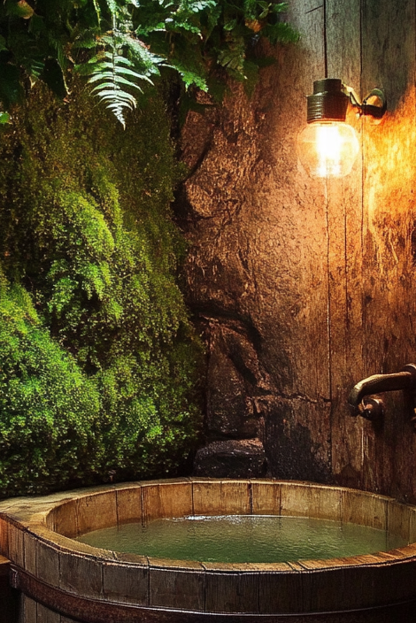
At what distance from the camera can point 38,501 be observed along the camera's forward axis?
3.01m

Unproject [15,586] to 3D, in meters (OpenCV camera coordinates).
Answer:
(-0.66, 0.94, 2.68)

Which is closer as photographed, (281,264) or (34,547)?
(34,547)

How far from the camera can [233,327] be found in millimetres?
3745

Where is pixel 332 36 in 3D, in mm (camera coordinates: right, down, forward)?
(505, -1122, 3293)

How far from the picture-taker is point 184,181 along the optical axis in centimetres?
377

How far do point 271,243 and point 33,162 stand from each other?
1.10 metres

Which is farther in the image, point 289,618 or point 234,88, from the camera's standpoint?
point 234,88

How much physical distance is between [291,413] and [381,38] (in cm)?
158

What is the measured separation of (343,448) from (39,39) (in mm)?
1986

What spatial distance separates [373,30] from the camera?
3.11 metres

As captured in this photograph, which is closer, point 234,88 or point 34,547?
point 34,547

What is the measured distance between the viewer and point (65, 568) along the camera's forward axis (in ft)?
7.91

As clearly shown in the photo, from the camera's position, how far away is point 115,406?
3382 millimetres

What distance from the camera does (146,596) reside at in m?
2.26

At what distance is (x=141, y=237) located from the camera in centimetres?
357

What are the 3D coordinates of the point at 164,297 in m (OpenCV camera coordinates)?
(-0.20, -0.06, 3.63)

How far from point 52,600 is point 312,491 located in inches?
48.5

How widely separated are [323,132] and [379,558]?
1.54 meters

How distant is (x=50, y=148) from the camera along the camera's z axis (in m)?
3.26

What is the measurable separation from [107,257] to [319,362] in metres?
1.00
